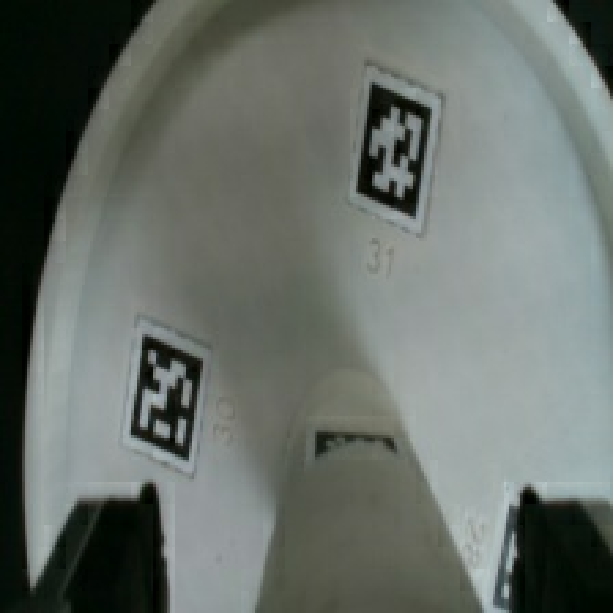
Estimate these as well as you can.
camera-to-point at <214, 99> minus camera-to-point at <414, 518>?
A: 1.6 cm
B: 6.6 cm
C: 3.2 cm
B
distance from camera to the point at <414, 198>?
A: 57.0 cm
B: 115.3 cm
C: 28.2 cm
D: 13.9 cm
D
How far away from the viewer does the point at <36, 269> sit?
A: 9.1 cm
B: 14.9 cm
B
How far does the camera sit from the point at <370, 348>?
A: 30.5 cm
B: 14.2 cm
B
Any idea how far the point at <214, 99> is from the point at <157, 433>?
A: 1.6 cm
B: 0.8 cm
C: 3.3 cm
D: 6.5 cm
D
